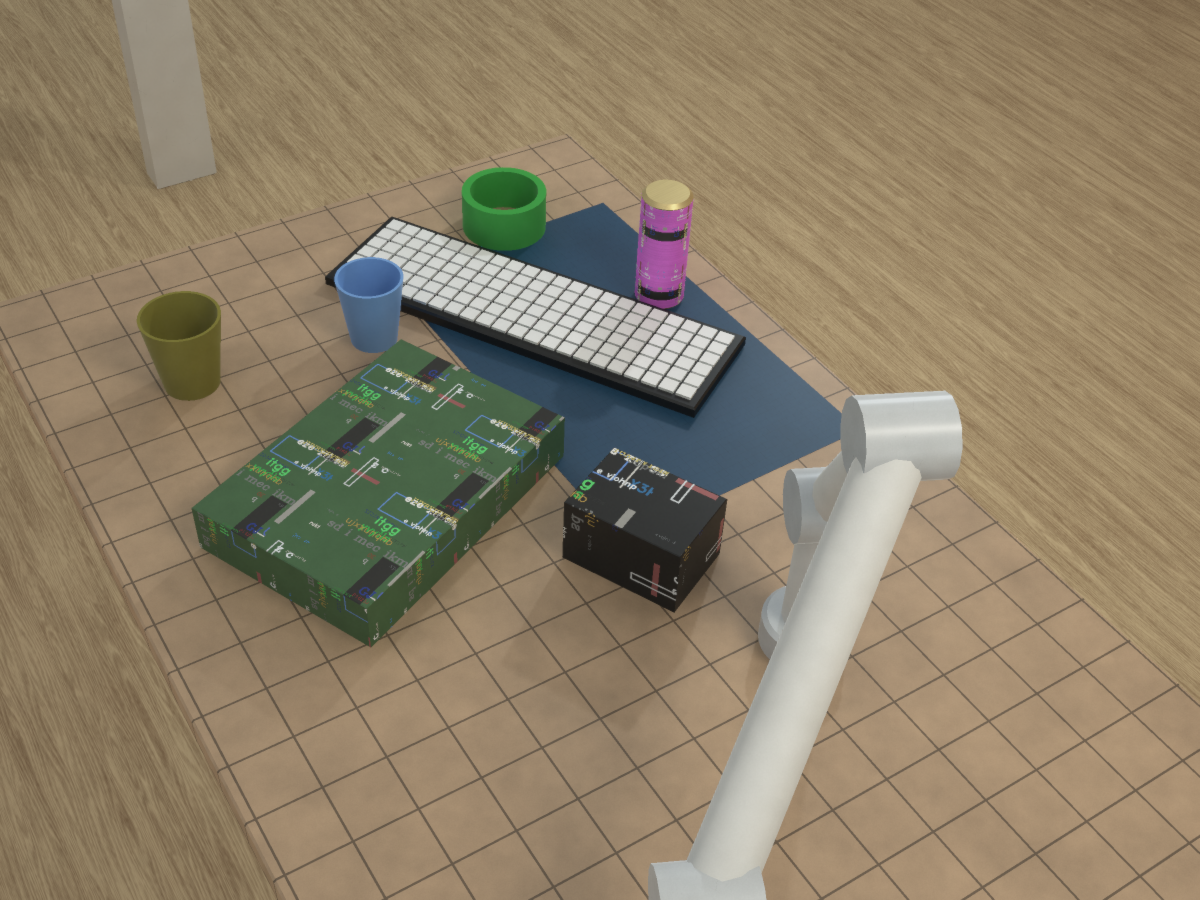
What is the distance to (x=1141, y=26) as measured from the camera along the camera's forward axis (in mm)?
3938

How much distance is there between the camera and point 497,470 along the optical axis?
4.228 ft

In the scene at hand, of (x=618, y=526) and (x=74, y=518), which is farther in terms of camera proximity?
(x=74, y=518)

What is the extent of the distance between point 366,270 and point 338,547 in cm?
36.9

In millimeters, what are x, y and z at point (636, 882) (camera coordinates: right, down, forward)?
(27, 316, 1058)

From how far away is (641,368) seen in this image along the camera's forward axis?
1.455 m

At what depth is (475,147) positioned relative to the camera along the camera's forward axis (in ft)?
11.035

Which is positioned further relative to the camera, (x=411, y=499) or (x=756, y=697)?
(x=411, y=499)

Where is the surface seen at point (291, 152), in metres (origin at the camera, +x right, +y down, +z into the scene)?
(-0.706, -0.681, 3.317)

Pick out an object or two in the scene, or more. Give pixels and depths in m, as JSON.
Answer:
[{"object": "box", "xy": [643, 528], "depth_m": 1.216}]

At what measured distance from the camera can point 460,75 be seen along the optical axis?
11.811ft

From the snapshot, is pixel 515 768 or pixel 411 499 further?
pixel 411 499

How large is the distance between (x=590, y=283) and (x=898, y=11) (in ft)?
8.868

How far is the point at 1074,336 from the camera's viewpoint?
2.941 metres

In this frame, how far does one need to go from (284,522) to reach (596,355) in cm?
38.5

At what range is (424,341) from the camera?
149.5cm

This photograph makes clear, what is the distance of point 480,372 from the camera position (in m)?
1.463

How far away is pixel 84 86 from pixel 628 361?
2522mm
